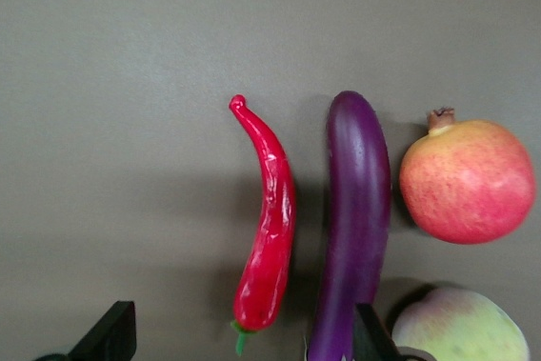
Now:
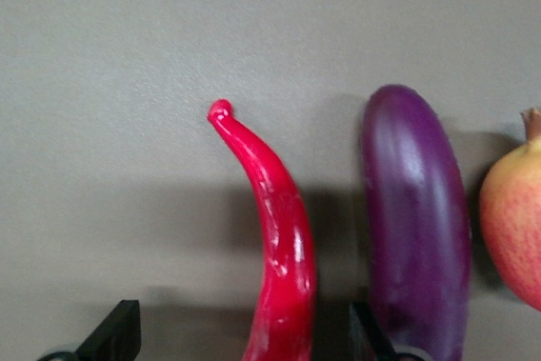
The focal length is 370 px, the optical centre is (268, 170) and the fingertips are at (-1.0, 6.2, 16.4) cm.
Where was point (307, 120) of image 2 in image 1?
[294, 110]
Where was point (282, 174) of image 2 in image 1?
[277, 145]
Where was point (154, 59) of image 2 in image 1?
[194, 66]
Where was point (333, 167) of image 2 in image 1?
[310, 142]
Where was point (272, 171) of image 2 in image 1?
[271, 143]
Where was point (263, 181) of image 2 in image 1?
[264, 149]
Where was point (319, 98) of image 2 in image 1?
[302, 96]
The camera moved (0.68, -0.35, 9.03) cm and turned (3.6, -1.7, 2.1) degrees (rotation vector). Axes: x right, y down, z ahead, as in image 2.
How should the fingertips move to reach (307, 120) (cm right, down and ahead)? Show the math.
In image 1: (294, 110)
Lens distortion: small
With the camera's turn undone = (294, 110) rotated by (-3.6, 1.7, -2.1) degrees = (303, 132)
Disparity in y = 132 - 120 = 12 px
Pixels from centre = 132 - 170 = -38 px
Depth = (focal length * move down - pixels from centre * move ahead) / disparity = (370 * (-0.35) - (-38) * 9.03) / 12 = (-129.5 - (-343.14)) / 12 = 213.64 / 12 = 17.8 cm
Right of the camera = (x - centre x) * depth / focal length = (307 - 268) * 17.8 / 370 = 1.9 cm
Down from the camera = (y - centre y) * depth / focal length = (120 - 170) * 17.8 / 370 = -2.4 cm
Offset = (right, down, depth) - fingertips = (1.9, -2.4, 17.8) - (-1.0, 6.2, 16.4) = (2.9, -8.6, 1.4) cm
Between the fingers? no
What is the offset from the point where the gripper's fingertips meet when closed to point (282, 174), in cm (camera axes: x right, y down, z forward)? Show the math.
In image 1: (277, 145)
Lens distortion: small
With the camera's turn undone = (277, 145) rotated by (-3.6, 1.7, -2.1) degrees = (287, 168)
Disparity in y = 168 - 174 = -6 px, too small to triangulate
Depth ≈ 16.2 cm
Right of the camera = (x - centre x) * depth / focal length = (282 - 268) * 16.2 / 370 = 0.6 cm
Down from the camera = (y - centre y) * depth / focal length = (174 - 170) * 16.2 / 370 = 0.2 cm
Offset = (right, down, depth) - fingertips = (0.6, 0.2, 16.2) - (-1.0, 6.2, 16.4) = (1.6, -6.0, -0.2) cm
Between the fingers? no
